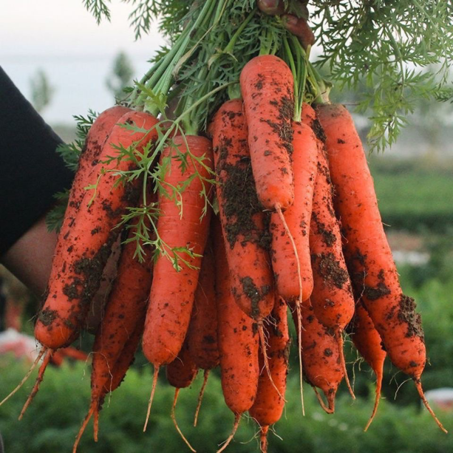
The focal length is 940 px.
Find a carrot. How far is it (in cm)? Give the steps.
Position in the image: (371, 247)
Edge pixels: (326, 104), (441, 428)
Span in the image = √((441 - 326)² + (428 - 104)²) = 344 px
Real span ≈ 24.4 cm
Depth = focal length × real span / span in the image = 940 × 24.4 / 344 = 66.7 cm
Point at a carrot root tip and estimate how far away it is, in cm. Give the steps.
Position in the image: (37, 381)
Edge pixels: (20, 419), (51, 349)
Span in the image = √((51 - 20)² + (419 - 349)²) = 77 px
Real span ≈ 5.3 cm
Depth = focal length × real span / span in the image = 940 × 5.3 / 77 = 64.7 cm
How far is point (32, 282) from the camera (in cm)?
75.6
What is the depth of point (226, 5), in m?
0.66
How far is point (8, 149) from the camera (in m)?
0.74
